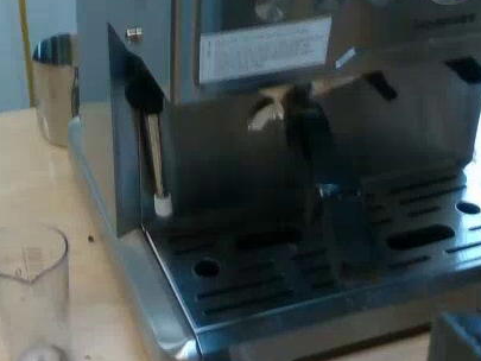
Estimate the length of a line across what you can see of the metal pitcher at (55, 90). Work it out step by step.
True size ≈ 10.6 cm
Edges: (53, 35), (58, 146)
Size in pixels = √((58 - 53)² + (146 - 35)²) = 111 px
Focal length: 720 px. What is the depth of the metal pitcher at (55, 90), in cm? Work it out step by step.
Depth = focal length × true size / size in pixels = 720 × 10.6 / 111 = 68.8 cm
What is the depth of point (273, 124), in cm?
51.6
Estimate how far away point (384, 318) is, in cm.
49.3
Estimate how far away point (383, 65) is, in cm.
38.1
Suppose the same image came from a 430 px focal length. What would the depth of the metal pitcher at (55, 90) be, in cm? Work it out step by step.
Depth = focal length × true size / size in pixels = 430 × 10.6 / 111 = 41.1 cm
